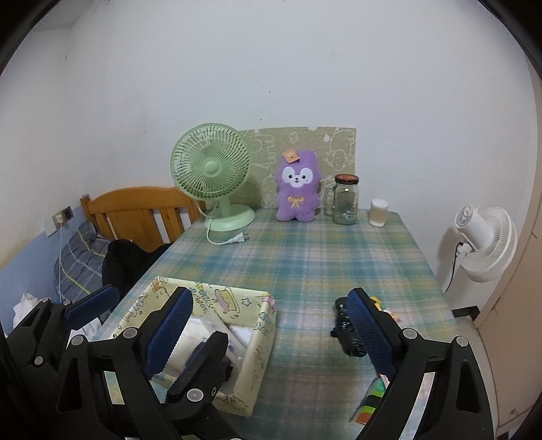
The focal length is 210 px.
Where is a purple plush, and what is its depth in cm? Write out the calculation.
Location: (296, 179)
Edges: (276, 185), (317, 185)
Size in the image = 317 − 276 = 41 px
Physical size ≈ 12.5 cm
Distance = focal length × physical size ÷ size in the image = 210 × 12.5 ÷ 41 = 64.0 cm
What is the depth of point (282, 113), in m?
0.585
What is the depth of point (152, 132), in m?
0.682
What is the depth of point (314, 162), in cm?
61.4
